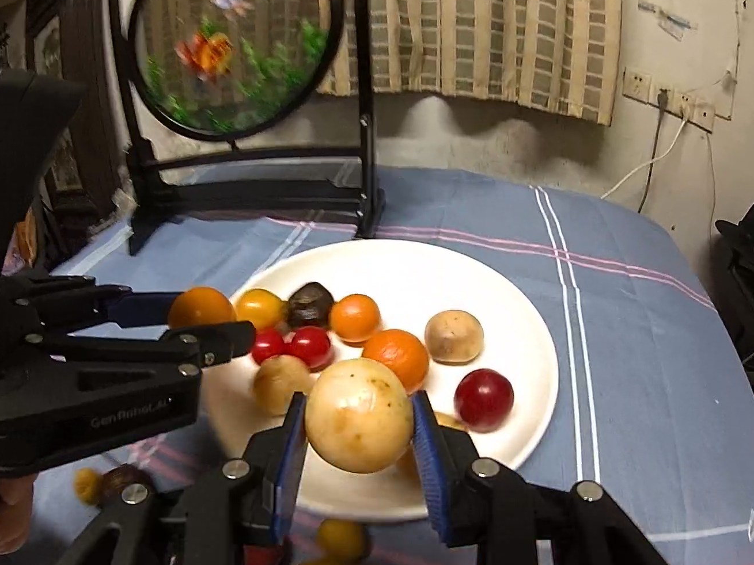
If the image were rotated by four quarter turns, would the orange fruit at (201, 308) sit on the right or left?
Left
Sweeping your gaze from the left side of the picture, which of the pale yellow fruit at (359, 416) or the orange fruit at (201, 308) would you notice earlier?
The orange fruit
